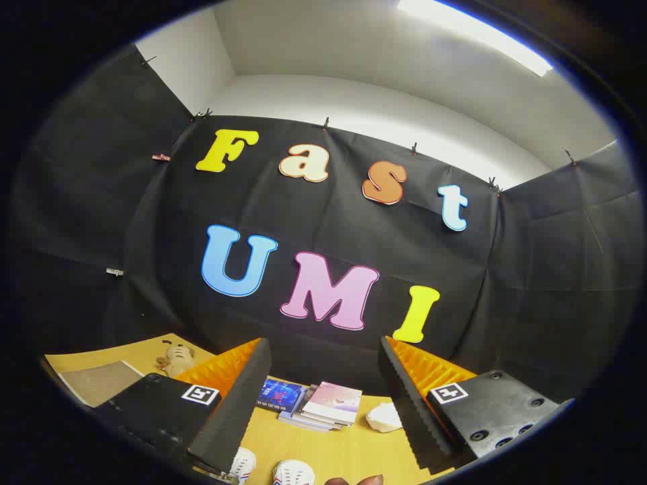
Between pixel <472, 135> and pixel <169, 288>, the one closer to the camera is pixel <169, 288>.
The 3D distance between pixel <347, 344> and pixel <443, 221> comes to 80.2 centimetres.
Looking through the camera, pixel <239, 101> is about 132.8 centimetres away.
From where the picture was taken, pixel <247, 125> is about 115.1 centimetres away.
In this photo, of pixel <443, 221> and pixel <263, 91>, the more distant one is pixel <263, 91>.
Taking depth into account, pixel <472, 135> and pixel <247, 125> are 166.3 centimetres apart.
